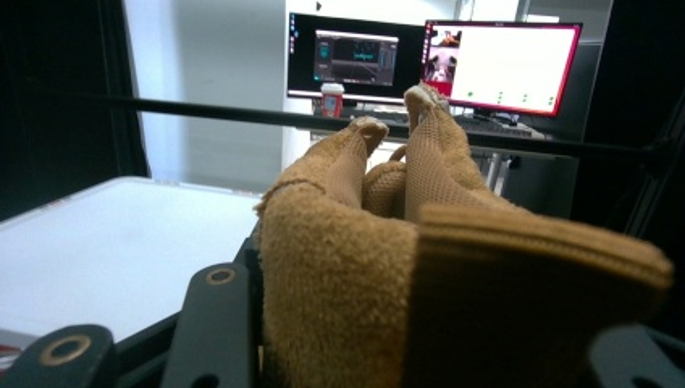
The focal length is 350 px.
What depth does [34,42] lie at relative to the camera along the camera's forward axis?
1.20 meters

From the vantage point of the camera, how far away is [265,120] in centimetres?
109.7

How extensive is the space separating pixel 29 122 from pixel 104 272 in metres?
1.38

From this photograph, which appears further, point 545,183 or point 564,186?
point 545,183

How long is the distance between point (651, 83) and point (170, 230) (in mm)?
1362

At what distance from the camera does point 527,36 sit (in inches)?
54.23

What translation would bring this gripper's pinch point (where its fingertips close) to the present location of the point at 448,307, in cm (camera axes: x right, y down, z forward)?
(0.8, 1.2, -5.7)

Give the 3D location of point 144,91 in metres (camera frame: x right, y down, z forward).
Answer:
(-0.919, -0.476, 1.628)

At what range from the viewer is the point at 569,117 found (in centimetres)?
133.6

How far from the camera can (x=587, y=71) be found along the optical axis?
1256 millimetres

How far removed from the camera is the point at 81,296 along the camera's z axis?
241 millimetres

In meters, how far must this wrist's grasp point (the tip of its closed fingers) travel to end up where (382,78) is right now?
1.61

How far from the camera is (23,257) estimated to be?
0.28 metres

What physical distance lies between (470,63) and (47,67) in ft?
5.33

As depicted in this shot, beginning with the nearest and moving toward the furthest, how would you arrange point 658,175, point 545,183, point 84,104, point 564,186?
point 658,175
point 84,104
point 564,186
point 545,183

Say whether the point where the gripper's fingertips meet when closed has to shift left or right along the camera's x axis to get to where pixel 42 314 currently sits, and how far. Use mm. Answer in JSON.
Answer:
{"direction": "left", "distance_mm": 200}

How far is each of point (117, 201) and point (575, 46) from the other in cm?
153.7

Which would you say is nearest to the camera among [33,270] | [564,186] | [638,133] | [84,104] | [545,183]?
[33,270]

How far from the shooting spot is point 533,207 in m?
1.60

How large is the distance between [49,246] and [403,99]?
5.233 feet

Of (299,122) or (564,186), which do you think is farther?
(564,186)

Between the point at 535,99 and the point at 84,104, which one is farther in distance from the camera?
the point at 535,99

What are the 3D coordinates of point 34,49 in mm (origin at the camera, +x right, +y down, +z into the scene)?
(-1058, -496, 1203)

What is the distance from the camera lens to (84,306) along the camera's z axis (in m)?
0.23

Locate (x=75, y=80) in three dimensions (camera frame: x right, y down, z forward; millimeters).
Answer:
(-956, -407, 1249)

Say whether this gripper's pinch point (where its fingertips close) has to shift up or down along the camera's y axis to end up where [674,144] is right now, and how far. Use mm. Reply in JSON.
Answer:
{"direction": "up", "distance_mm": 135}

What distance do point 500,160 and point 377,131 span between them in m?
1.68
